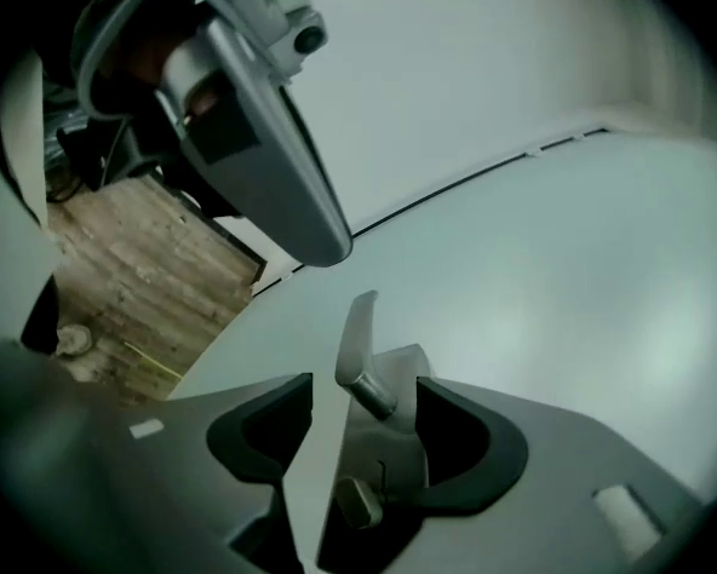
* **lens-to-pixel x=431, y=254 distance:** 51.7 cm
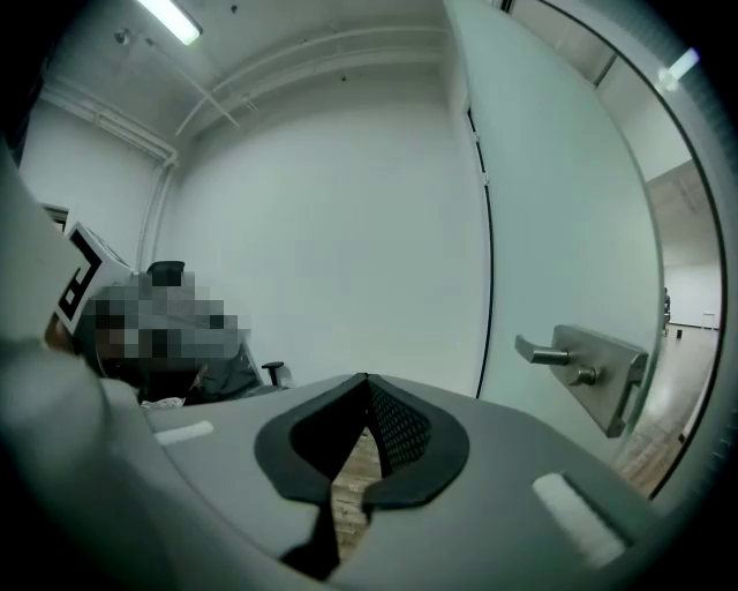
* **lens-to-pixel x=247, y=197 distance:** 121.3 cm
